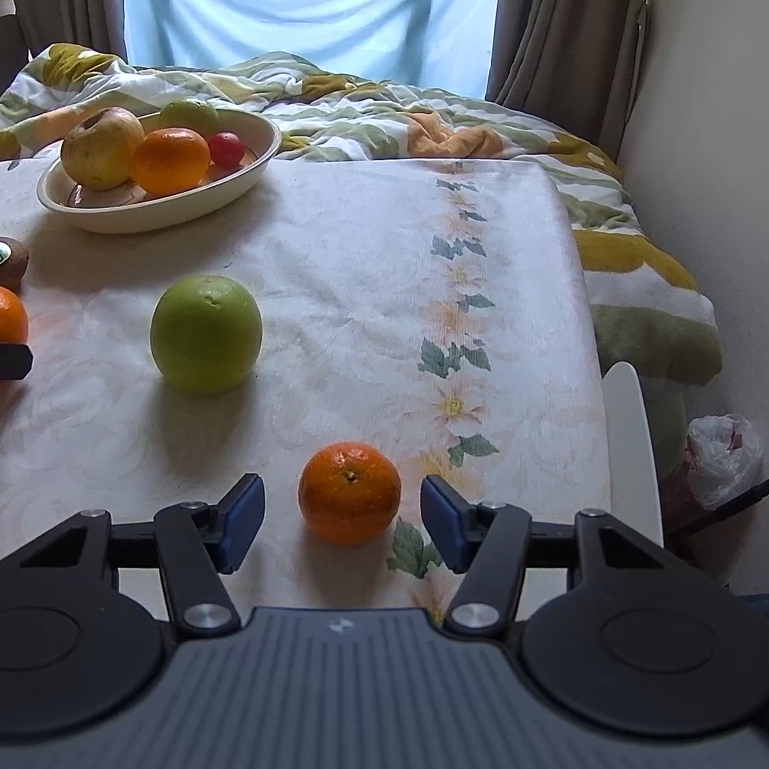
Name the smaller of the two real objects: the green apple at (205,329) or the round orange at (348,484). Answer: round orange
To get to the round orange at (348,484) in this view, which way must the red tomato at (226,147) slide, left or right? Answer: right
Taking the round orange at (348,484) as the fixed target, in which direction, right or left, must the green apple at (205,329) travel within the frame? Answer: right
